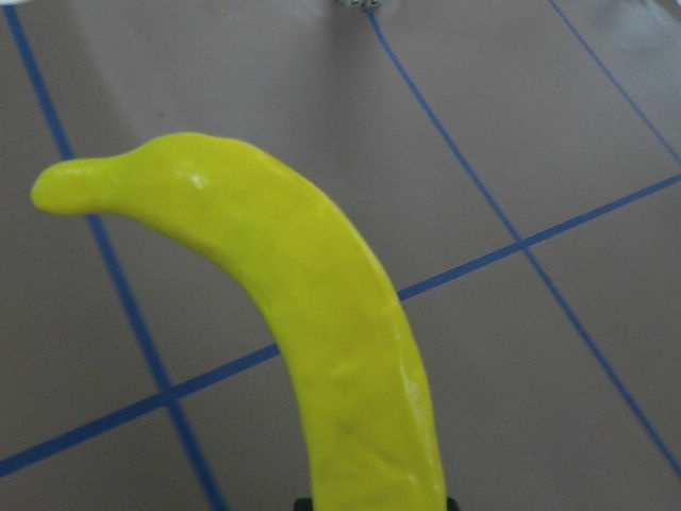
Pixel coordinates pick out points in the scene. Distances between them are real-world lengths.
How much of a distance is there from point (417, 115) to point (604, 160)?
0.302 m

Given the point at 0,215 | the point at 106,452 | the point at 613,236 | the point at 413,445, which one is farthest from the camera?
the point at 613,236

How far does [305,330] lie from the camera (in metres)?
0.126

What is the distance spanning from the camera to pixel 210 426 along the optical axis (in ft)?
1.195

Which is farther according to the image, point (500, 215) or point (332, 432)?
point (500, 215)

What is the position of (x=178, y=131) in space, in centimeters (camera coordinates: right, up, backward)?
(-15.3, 11.9, -46.6)

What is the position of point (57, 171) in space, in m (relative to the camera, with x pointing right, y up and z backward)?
(-0.086, 0.026, -0.151)

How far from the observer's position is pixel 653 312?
0.591 m

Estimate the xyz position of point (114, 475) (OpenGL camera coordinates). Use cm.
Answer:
(-15.1, -14.6, -33.0)

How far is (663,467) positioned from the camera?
0.494 meters

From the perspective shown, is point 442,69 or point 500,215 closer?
point 500,215

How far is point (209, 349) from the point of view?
0.388 metres

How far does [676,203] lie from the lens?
71.5 centimetres

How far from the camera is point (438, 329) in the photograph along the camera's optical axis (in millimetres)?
472

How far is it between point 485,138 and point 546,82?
7.77 inches

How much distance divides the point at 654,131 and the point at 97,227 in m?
0.815

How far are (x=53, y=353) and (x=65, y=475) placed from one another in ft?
0.270

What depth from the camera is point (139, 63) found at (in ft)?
1.583

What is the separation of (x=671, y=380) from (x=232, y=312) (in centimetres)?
49.3

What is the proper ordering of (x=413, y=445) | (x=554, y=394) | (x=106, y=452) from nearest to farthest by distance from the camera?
(x=413, y=445) < (x=106, y=452) < (x=554, y=394)

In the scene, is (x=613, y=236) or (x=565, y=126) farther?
(x=565, y=126)

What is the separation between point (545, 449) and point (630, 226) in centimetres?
35.2

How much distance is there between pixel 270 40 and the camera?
1.837ft
